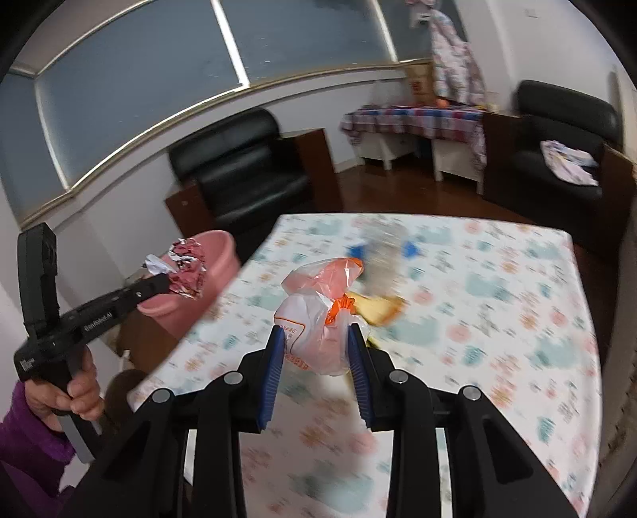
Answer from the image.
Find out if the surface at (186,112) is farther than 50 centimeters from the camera yes
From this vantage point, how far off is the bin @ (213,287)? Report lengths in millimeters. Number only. 353
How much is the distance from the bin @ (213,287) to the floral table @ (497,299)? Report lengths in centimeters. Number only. 38.3
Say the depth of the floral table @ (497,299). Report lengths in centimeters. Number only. 21.8
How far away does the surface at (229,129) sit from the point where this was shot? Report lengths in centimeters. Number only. 140.5
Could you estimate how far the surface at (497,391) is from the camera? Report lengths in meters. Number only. 0.148
